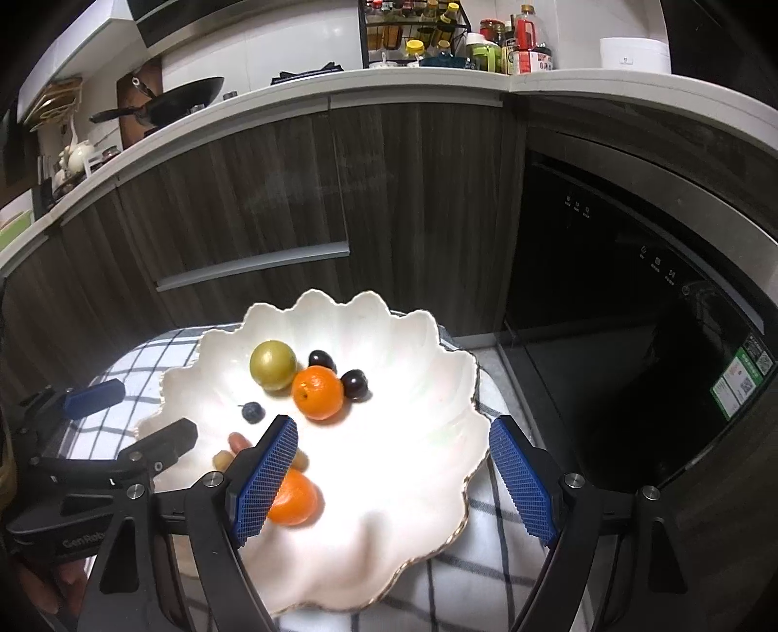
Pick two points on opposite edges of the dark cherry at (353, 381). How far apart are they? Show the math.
True size ≈ 3.0 cm
Edge pixels: (350, 370), (360, 401)
Size in pixels = √((360 − 350)² + (401 − 370)²) = 33 px
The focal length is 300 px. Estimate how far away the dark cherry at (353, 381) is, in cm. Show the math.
Depth = focal length × true size / size in pixels = 300 × 3.0 / 33 = 27.3 cm
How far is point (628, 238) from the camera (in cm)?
29.3
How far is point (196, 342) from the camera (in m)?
0.358
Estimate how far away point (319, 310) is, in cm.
29.9
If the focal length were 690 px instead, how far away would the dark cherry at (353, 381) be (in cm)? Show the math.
Depth = focal length × true size / size in pixels = 690 × 3.0 / 33 = 62.7 cm
